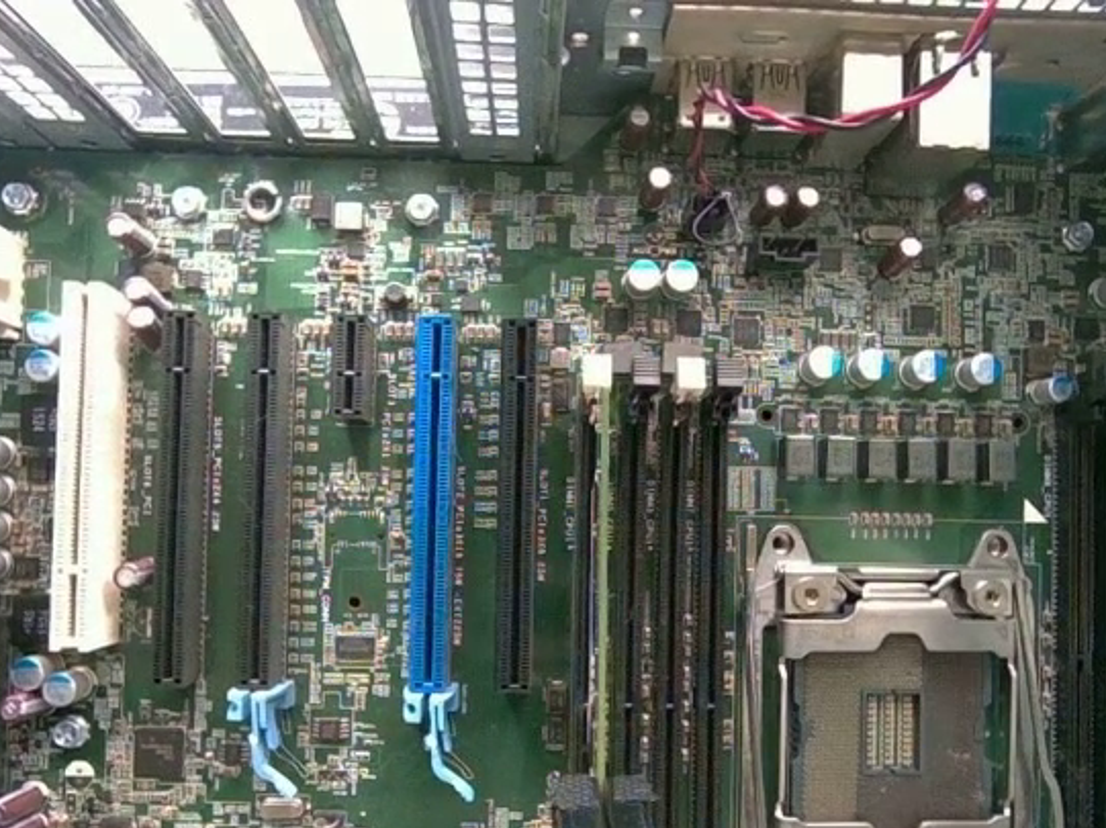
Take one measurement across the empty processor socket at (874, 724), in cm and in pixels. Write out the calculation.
Physical size ≈ 7.1 cm
Edge pixels: (774, 726), (1042, 722)
Size in pixels = √((1042 − 774)² + (726 − 722)²) = 268 px
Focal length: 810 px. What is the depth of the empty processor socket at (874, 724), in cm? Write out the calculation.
Depth = focal length × physical size ÷ size in pixels = 810 × 7.1 ÷ 268 = 21.5 cm
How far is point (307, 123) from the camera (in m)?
0.19
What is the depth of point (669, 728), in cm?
20.2
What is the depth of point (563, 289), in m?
0.21
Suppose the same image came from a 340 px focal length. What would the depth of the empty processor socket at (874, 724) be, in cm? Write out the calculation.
Depth = focal length × physical size ÷ size in pixels = 340 × 7.1 ÷ 268 = 9.0 cm
